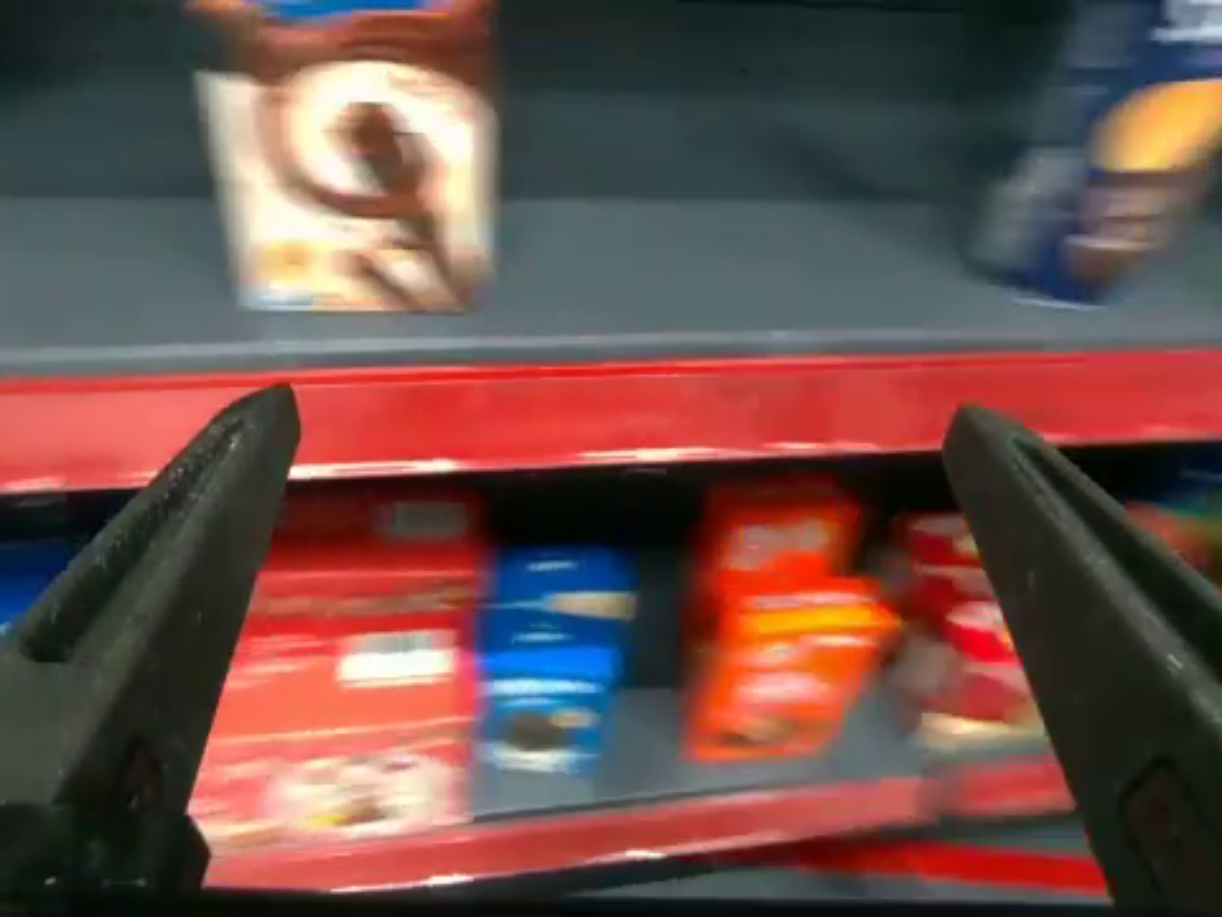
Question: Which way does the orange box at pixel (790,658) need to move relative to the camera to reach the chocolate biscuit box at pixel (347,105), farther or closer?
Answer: Closer.

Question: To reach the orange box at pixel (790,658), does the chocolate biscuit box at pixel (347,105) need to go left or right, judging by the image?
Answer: Right.

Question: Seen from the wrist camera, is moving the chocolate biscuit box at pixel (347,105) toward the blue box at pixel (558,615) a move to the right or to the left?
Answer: Right.

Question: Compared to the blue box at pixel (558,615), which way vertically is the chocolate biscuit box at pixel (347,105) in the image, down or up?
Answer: Up.

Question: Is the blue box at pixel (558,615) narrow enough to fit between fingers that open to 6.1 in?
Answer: Yes.

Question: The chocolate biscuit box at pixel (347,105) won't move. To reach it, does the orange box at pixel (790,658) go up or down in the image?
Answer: Up.

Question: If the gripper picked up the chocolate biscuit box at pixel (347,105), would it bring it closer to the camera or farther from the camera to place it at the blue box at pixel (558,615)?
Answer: Farther.

